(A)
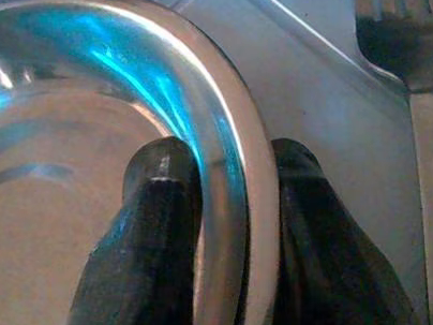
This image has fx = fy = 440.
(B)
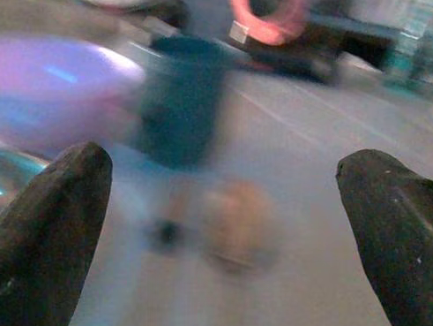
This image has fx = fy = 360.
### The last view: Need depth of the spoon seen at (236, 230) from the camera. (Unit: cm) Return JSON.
{"result_cm": 24.1}

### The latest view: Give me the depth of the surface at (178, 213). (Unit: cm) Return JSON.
{"result_cm": 24.1}

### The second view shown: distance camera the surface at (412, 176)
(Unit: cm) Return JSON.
{"result_cm": 8.0}

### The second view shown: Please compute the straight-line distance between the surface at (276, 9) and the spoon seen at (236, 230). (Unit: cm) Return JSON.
{"result_cm": 49.5}

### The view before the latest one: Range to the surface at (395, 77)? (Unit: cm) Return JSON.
{"result_cm": 10.8}

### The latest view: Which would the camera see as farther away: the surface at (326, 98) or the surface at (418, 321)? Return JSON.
{"result": "surface at (326, 98)"}

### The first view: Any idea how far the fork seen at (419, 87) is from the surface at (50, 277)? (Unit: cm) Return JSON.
{"result_cm": 10.5}

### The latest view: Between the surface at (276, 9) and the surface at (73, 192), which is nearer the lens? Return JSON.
{"result": "surface at (73, 192)"}

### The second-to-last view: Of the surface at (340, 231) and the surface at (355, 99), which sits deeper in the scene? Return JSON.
{"result": "surface at (355, 99)"}

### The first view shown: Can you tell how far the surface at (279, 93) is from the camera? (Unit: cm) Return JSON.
{"result_cm": 12.2}

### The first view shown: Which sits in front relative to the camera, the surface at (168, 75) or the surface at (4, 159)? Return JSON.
{"result": "surface at (168, 75)"}

